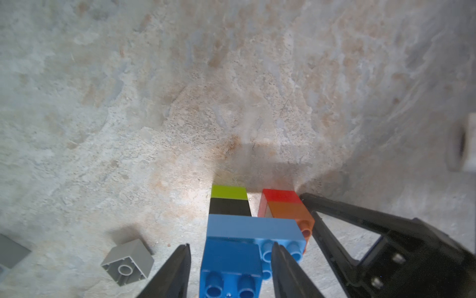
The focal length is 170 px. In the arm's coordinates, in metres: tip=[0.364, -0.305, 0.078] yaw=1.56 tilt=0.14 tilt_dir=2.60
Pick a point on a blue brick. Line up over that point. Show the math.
Blue brick: pixel (230, 271)
Where the gripper would land: (231, 251)
Gap right in the picture ≈ -0.002 m
Gap up in the picture ≈ 0.003 m
Picture right, in the arm's axes = (cos(yaw), sin(yaw)) = (cos(1.56), sin(1.56)) = (0.011, 1.000)
Picture up, in the arm's axes = (-sin(yaw), cos(yaw)) = (-1.000, 0.011)
Move = gap right × picture right + gap up × picture up = -0.002 × (0.011, 1.000) + 0.003 × (-1.000, 0.011) = (-0.003, -0.002) m
Target = tip + move = (0.364, -0.305) + (-0.003, -0.002) = (0.361, -0.307) m
Distance to move = √((-0.003)² + (-0.002)²) = 0.004 m
Lined up before the move (within 0.02 m)? 0.004 < 0.02, so yes
